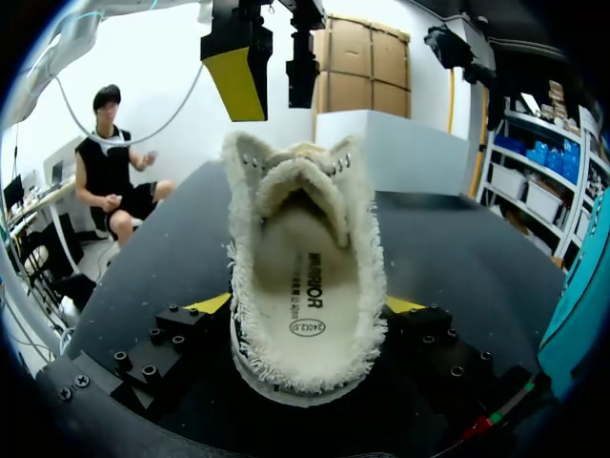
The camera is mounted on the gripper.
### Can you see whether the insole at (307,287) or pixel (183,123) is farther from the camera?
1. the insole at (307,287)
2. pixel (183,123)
2.

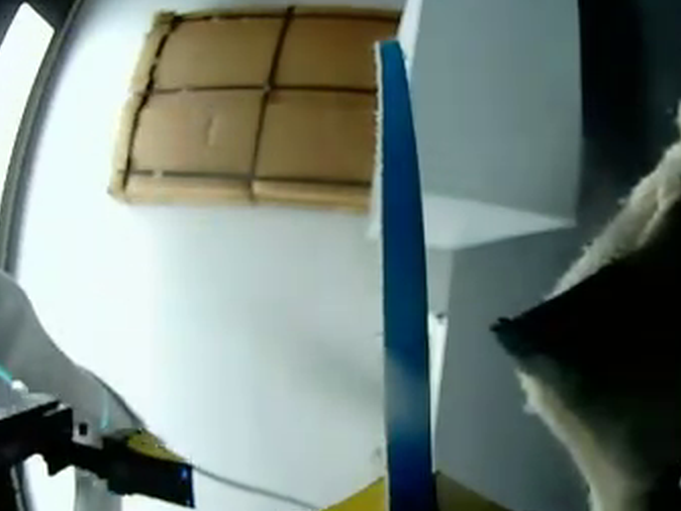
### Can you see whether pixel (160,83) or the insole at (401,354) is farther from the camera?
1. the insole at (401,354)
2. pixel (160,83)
2.

